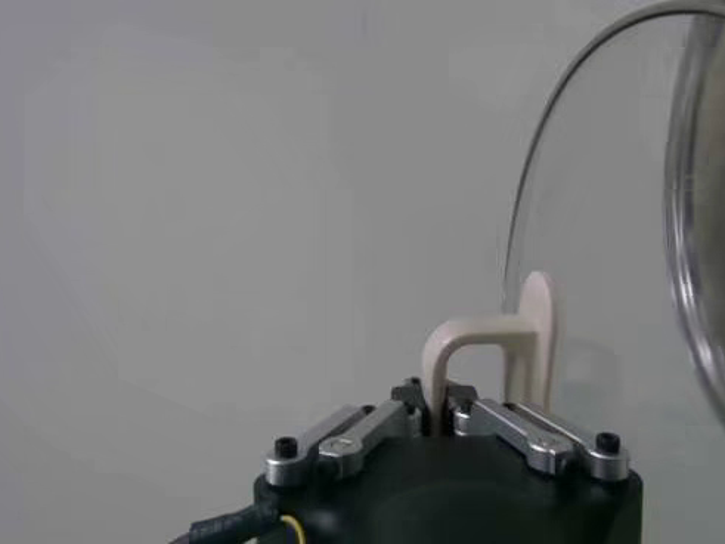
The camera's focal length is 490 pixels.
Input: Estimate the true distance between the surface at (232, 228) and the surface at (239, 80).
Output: 161 millimeters
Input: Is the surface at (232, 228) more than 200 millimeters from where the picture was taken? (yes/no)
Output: yes
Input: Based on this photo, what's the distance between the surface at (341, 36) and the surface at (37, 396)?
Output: 593 millimeters
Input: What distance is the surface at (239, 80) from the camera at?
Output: 539 millimeters
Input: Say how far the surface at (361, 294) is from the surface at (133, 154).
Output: 309 millimeters
